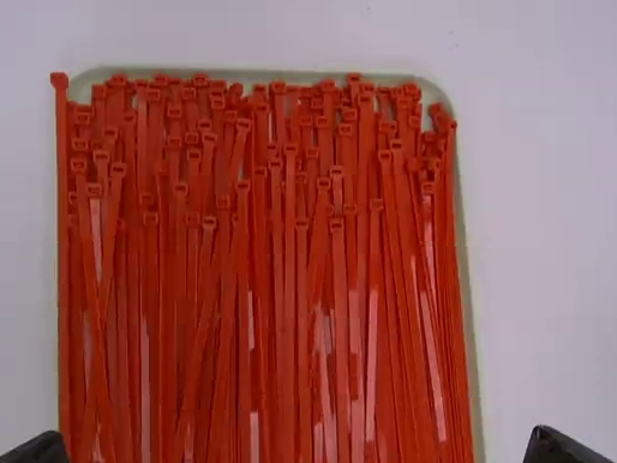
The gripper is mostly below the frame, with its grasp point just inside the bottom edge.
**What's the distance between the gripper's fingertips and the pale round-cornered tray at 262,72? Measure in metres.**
0.279 m.

